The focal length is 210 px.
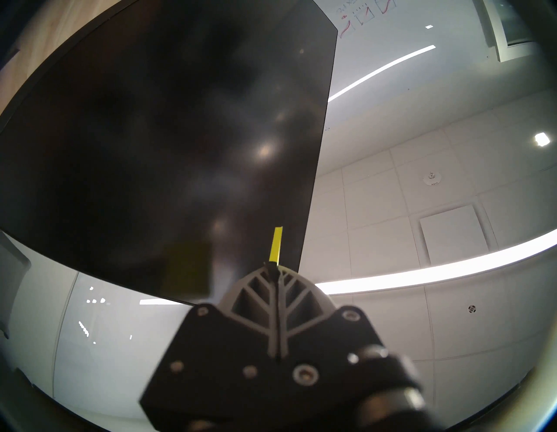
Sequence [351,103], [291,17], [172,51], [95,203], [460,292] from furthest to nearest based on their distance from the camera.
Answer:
[351,103], [460,292], [291,17], [172,51], [95,203]

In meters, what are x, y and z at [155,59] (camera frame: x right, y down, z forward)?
(-0.126, -0.159, 0.194)

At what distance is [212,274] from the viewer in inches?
8.03

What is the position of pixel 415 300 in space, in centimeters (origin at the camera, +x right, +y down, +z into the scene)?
(107.1, 68.5, 147.5)

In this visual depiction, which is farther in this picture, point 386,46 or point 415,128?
point 415,128

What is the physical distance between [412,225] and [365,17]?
1.730 metres

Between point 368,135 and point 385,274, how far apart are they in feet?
4.775

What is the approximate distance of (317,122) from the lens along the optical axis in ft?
1.281

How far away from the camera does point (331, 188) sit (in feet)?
8.517

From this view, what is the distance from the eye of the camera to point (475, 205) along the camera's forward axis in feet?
4.841

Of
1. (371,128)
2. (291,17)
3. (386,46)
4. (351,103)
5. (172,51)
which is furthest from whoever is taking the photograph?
(371,128)

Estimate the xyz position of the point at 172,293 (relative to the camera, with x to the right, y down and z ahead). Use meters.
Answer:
(-0.090, 0.072, 0.175)

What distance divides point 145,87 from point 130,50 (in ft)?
0.154

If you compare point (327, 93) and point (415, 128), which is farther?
point (415, 128)

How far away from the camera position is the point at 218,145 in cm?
23.4

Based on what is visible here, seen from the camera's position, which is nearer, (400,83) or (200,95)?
(200,95)

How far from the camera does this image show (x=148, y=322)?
1929mm

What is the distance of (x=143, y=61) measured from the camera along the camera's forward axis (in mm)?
185

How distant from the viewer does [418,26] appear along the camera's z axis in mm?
1266

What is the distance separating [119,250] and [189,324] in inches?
5.01

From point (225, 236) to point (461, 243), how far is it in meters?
1.922

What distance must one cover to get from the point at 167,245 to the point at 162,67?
0.184 meters

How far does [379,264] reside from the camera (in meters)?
1.797
